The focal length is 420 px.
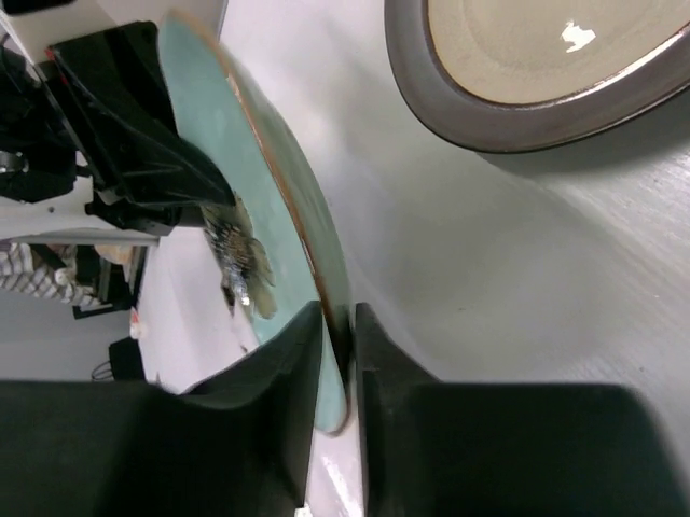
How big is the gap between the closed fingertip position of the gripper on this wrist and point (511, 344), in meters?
0.129

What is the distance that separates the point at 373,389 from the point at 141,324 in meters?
1.027

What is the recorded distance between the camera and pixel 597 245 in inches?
7.83

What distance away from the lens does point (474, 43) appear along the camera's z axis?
243 mm

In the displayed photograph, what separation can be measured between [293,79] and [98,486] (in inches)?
17.84

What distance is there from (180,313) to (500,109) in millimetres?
656

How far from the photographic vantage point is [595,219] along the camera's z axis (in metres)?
0.200

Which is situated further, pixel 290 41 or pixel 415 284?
pixel 290 41

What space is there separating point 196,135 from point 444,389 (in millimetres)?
237

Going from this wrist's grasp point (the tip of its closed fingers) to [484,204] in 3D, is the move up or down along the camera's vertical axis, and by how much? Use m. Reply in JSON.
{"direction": "up", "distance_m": 0.049}

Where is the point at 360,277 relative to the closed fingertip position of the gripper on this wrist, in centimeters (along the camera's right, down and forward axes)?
(1.1, -0.2, 19.1)

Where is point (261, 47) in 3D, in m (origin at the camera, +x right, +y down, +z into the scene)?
(-0.111, -0.247, 0.500)

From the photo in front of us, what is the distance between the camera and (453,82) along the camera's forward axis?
0.245 m

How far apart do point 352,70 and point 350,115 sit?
0.039 meters

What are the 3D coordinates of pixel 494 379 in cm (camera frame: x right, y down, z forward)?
(8.0, 7.1, 24.2)

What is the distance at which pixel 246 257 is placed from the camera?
0.261m

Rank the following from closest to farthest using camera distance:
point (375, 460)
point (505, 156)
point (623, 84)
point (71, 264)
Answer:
point (375, 460) → point (623, 84) → point (505, 156) → point (71, 264)

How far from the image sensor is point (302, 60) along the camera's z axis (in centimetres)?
42.3

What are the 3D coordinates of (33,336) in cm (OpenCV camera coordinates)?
(-167.9, 42.5, 218.9)

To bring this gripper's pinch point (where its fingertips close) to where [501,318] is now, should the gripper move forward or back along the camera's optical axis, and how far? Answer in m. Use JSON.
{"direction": "forward", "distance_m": 0.089}

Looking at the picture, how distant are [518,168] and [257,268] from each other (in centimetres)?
16.1

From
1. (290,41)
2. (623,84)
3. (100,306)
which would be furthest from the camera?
(100,306)

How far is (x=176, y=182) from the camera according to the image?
0.267 m

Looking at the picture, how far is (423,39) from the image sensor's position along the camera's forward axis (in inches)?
10.30

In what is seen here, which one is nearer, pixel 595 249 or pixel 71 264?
pixel 595 249

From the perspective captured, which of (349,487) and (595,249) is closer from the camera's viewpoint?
(595,249)

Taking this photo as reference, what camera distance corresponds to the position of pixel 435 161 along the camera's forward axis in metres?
0.281
